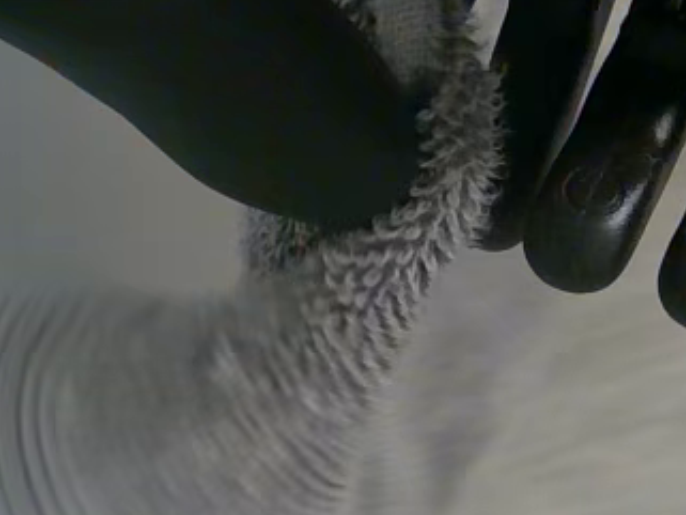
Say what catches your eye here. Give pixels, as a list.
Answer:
- towel [362,276]

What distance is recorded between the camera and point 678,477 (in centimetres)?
55.4

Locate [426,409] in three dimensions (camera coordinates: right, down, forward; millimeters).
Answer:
(64, 115, 632)

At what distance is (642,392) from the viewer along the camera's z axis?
1.892ft

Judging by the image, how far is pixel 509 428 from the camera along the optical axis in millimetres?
605

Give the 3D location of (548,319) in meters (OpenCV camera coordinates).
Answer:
(0.153, 0.046, 0.614)

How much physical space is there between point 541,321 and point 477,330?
49 millimetres

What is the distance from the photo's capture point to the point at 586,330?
1.973ft

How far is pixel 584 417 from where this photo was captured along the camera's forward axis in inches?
23.11

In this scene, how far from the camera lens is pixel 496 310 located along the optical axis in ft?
2.07

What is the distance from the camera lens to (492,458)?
0.60 meters

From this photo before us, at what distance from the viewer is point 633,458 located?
56.8 cm
